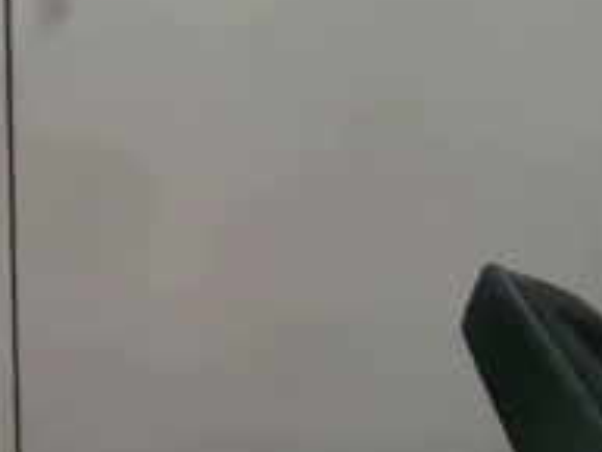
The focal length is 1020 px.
Is the cabinet doors seen at column 10, row 120 out past 90 centimeters from the camera? -> no
Distance of pixel column 544, row 38 from the lens? -> 53.6 centimeters
Depth to pixel column 372, row 222, please. -> 58.6 centimeters
